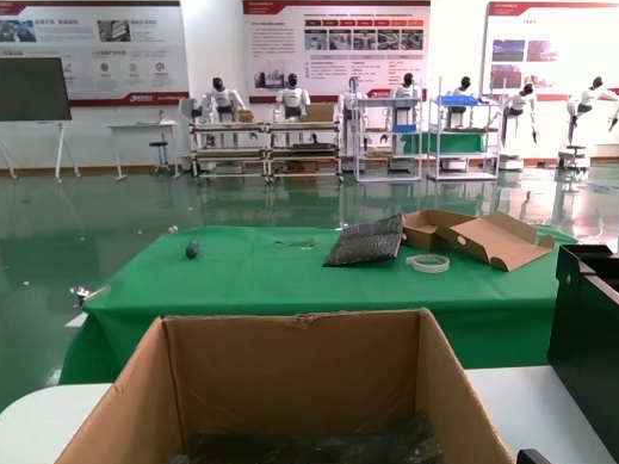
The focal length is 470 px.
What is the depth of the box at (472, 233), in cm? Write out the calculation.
True size: about 40.7 cm
Edge pixels: (404, 216), (547, 253)
Size in the image = sqrt((547 - 404)^2 + (253 - 216)^2) = 148 px
Depth = focal length * true size / size in the image = 470 * 40.7 / 148 = 129.2 cm
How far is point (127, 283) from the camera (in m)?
1.003
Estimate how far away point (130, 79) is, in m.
7.429
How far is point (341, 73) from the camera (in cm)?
764.3
